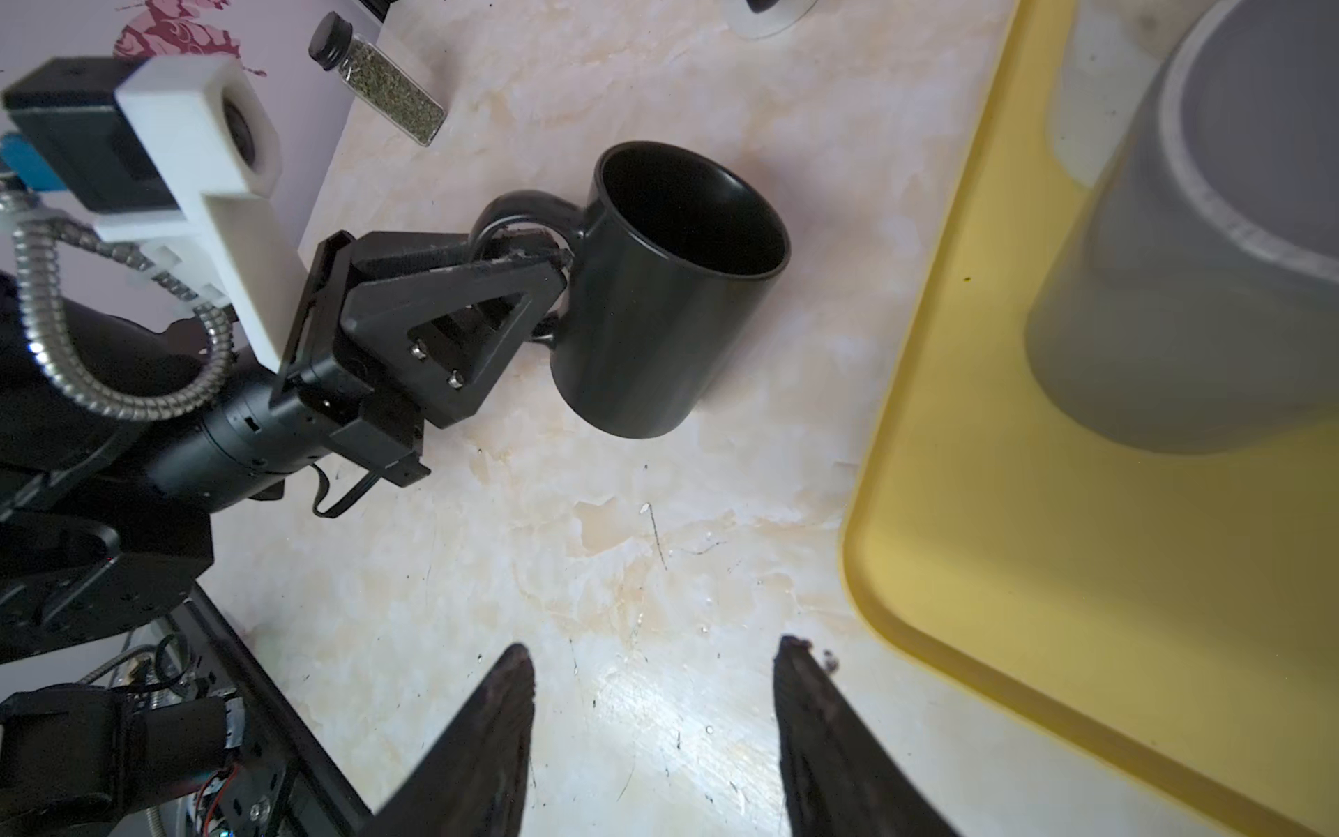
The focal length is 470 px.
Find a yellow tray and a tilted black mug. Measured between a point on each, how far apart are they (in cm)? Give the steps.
Yellow tray: pixel (1013, 595), depth ≈ 17.3 cm
Tilted black mug: pixel (652, 319), depth ≈ 17.3 cm
Difference across the image ≈ 16.4 cm
Depth difference = 17.3 - 17.3 = 0.0 cm
Straight-line distance = √(difference across the image² + depth difference²) = √(16.4² + 0.0²) = 16.4 cm
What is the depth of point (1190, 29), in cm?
9.4
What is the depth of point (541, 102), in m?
0.400
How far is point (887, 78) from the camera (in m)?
0.249
